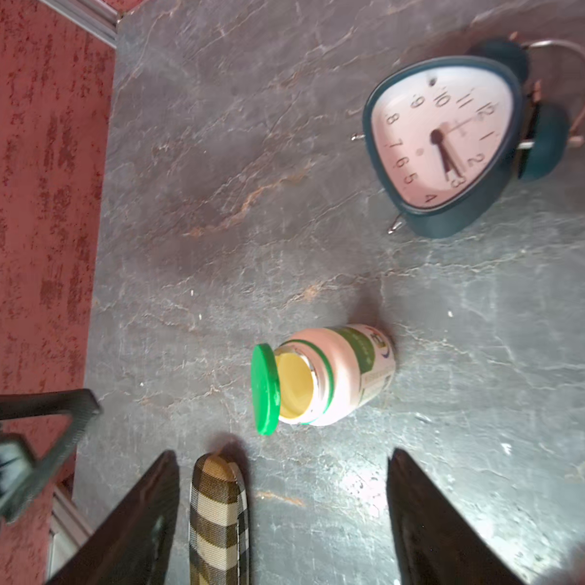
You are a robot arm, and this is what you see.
[request] If the image were flipped left-to-right, on which side of the white bottle near column 327, row 370 would the teal alarm clock be, left or right?
[reply] Left
[request] Is the white bottle near column 327, row 370 the wrong answer to 'which is more to the left in this image, the white bottle near column 327, row 370 or the teal alarm clock?'
[reply] No
